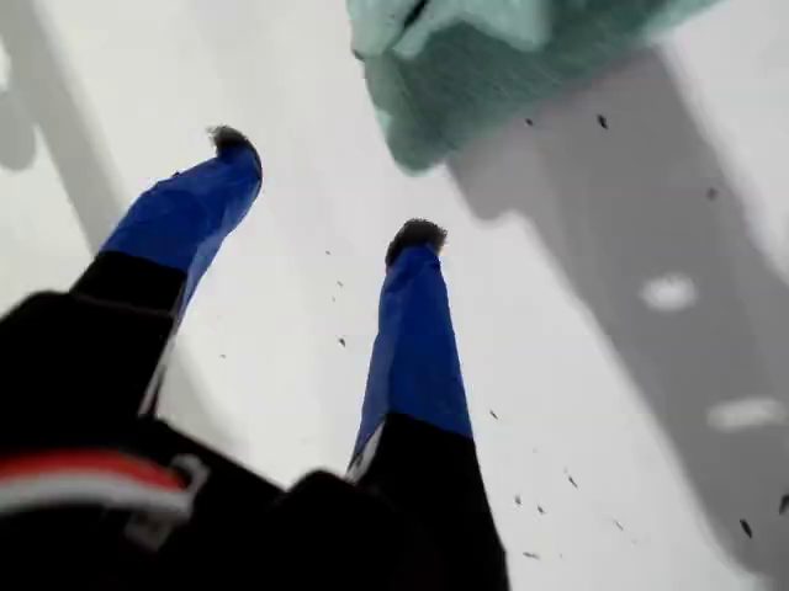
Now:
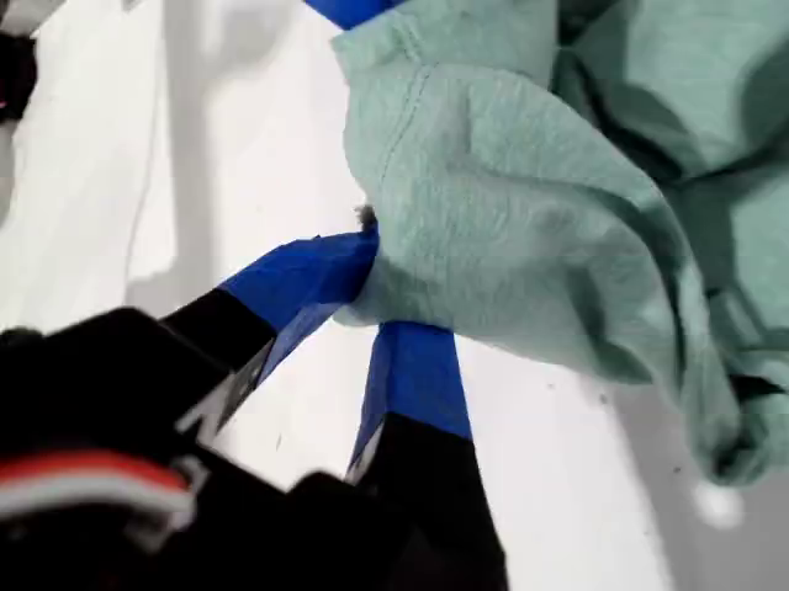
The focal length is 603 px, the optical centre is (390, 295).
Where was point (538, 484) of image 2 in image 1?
[515, 266]
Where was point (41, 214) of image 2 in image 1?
out of view
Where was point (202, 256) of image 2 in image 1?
[36, 72]
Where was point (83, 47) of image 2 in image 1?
out of view
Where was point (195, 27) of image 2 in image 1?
out of view
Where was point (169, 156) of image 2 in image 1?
out of view
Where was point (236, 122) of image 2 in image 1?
out of view
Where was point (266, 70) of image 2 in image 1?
out of view
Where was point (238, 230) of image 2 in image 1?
[60, 21]
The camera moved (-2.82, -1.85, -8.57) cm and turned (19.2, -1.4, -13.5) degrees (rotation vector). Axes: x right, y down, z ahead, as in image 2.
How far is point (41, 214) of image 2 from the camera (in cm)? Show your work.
In image 1: out of view, so can't triangulate
Depth by eye: about 66.9 cm
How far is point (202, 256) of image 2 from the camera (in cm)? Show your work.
In image 1: (36, 72)
Lens distortion: small
Without the rotation = (36, 72) rotated by (-19.2, 1.4, 13.5) degrees = (116, 217)
Parallax in x = 116 - 202 = -86 px
Pixels from centre = 116 - 390 = -274 px
Depth = (focal length * move right - pixels from centre * move ahead) / parallax = (603 * (-2.82) - (-274) * (-8.57)) / (-86) = (-1700.46 - 2348.18) / (-86) = -4048.64 / (-86) = 47.1 cm
